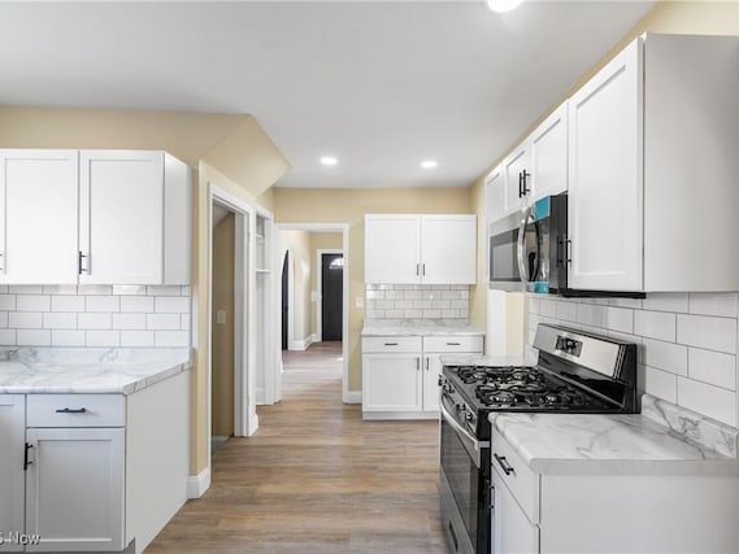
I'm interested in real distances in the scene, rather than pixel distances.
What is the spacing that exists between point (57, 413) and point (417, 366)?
9.63ft

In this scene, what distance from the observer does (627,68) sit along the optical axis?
1317 mm

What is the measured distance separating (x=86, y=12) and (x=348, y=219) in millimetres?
3391

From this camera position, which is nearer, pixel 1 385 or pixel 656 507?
pixel 656 507

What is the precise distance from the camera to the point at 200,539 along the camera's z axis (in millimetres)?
2447

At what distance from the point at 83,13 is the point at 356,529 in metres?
2.78

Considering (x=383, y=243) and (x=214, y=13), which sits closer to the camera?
(x=214, y=13)

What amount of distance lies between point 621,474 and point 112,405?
2153mm

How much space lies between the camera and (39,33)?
2004 millimetres

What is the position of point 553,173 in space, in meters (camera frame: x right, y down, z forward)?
(0.76, -0.43, 1.82)

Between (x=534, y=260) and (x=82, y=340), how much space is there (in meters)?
2.70

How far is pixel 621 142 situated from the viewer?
4.45ft

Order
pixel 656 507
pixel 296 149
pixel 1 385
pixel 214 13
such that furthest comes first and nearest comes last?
pixel 296 149 → pixel 1 385 → pixel 214 13 → pixel 656 507

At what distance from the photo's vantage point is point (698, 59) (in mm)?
1266

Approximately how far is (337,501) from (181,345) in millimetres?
1386

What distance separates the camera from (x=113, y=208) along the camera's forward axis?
2.58 m

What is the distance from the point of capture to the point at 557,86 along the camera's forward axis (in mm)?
2380

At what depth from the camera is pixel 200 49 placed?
2101mm

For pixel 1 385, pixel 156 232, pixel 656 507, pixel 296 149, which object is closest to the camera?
pixel 656 507

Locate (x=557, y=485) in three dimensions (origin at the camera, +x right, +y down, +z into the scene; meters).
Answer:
(0.55, 0.61, 1.29)

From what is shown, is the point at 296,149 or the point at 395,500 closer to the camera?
the point at 395,500

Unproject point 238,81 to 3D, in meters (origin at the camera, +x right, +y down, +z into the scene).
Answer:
(-0.70, -1.05, 2.42)

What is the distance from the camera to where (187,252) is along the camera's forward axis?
2.85 meters
